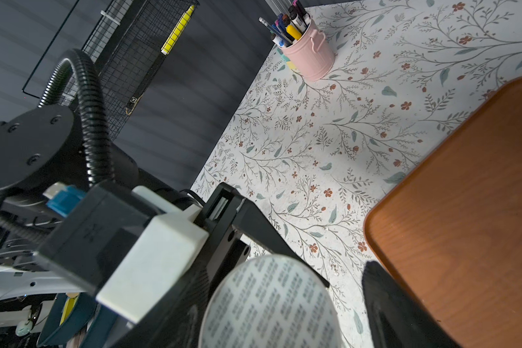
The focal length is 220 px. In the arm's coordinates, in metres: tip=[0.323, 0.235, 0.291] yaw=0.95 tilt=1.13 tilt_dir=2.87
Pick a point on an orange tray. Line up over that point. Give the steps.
Orange tray: pixel (488, 231)
Spot straight below the gripper: (289, 274)
Error right in the image ≈ 0.099 m
Error up in the image ≈ 0.054 m
Image right, in the arm's axes = (cos(yaw), sin(yaw)) = (cos(0.95), sin(0.95)) = (0.582, 0.813)
Image up, in the arm's axes = (-sin(yaw), cos(yaw)) = (-0.813, 0.582)
Move = error right * image right + error up * image up = 0.099 * (0.582, 0.813) + 0.054 * (-0.813, 0.582) = (0.014, 0.112) m
New position = tip + move = (0.323, 0.235) + (0.014, 0.112) = (0.337, 0.347) m
Distance to move = sqrt(0.014^2 + 0.112^2) = 0.113 m
Lined up to begin with (within 0.02 m)? 0.113 >= 0.02, so no
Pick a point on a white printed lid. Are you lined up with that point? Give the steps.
White printed lid: pixel (270, 308)
Spot straight below the gripper: (289, 274)
Error right in the image ≈ -0.003 m
Error up in the image ≈ -0.011 m
Image right, in the arm's axes = (cos(yaw), sin(yaw)) = (cos(0.95), sin(0.95)) = (0.582, 0.813)
Image up, in the arm's axes = (-sin(yaw), cos(yaw)) = (-0.813, 0.582)
Move = error right * image right + error up * image up = -0.003 * (0.582, 0.813) + (-0.011) * (-0.813, 0.582) = (0.007, -0.009) m
New position = tip + move = (0.323, 0.235) + (0.007, -0.009) = (0.330, 0.226) m
Distance to move = sqrt(0.007^2 + (-0.009)^2) = 0.011 m
Lined up (within 0.02 m)? 0.011 < 0.02, so yes
